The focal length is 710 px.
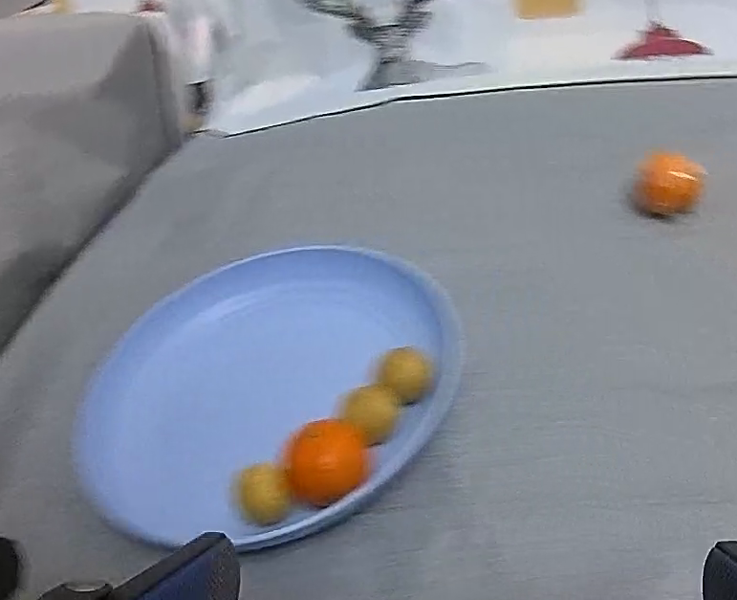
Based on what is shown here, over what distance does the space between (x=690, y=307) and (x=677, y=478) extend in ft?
0.354

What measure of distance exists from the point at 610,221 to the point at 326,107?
0.319 m

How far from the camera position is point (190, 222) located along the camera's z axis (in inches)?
20.96

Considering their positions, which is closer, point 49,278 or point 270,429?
point 270,429

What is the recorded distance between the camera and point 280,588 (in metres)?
0.277

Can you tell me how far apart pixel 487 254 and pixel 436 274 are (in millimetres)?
33

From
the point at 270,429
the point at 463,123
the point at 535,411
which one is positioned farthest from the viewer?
the point at 463,123

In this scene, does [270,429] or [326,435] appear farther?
[270,429]

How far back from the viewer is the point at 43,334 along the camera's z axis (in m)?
0.435

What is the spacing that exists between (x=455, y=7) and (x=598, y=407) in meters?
0.476

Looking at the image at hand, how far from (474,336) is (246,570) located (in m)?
0.163

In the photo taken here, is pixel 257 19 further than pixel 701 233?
Yes

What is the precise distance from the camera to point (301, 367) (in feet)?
1.203

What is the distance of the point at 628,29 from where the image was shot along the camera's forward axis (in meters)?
0.593

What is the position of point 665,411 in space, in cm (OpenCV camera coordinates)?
(13.0, 4.8, 29.2)

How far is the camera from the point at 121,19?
1.795 ft

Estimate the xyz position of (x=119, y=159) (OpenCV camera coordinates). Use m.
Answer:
(-0.202, -0.115, 0.547)

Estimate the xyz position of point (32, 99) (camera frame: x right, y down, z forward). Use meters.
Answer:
(-0.249, -0.150, 0.471)

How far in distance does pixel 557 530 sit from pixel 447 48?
51.1cm

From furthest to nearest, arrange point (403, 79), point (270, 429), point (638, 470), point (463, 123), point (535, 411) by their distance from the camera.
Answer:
point (403, 79), point (463, 123), point (270, 429), point (535, 411), point (638, 470)

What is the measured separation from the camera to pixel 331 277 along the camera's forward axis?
1.339 feet

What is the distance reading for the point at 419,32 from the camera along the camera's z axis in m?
0.663

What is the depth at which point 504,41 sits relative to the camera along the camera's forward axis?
0.633 metres
